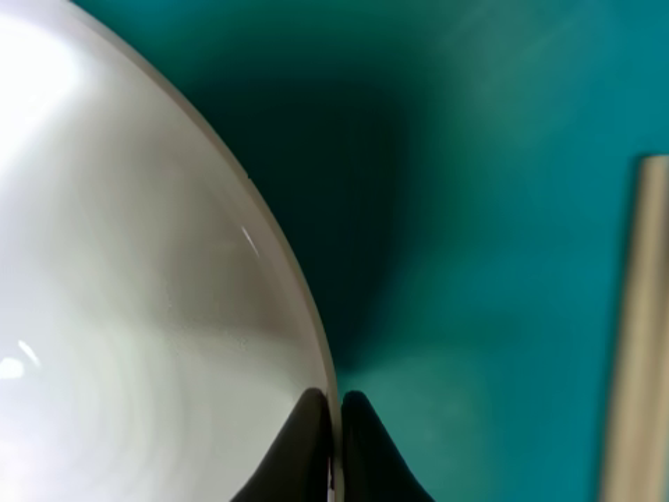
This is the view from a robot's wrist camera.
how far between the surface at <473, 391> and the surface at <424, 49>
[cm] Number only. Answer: 7.6
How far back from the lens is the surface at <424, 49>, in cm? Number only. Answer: 8.6
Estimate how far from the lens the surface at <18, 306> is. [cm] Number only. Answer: 10.3
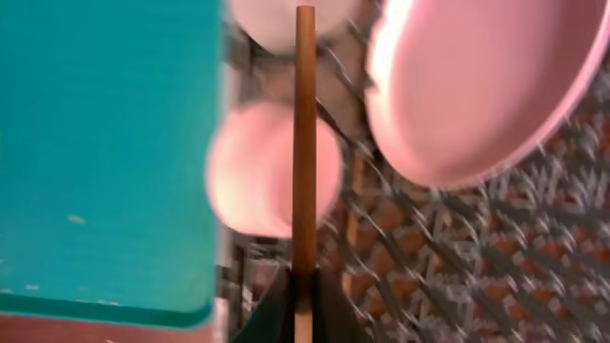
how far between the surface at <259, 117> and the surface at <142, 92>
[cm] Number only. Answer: 17.9
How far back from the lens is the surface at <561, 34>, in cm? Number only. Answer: 15.2
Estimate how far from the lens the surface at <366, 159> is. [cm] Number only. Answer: 33.0
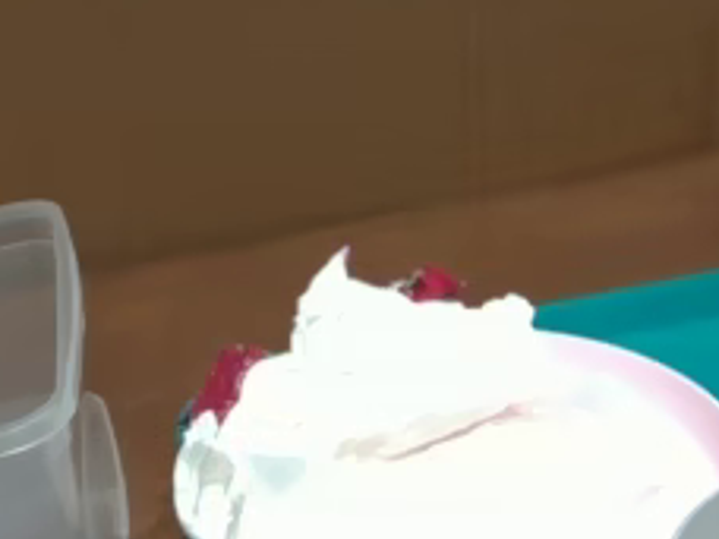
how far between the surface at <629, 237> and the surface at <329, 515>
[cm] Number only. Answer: 27.4
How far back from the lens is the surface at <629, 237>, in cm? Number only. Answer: 57.0
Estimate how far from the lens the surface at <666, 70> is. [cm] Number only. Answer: 63.9
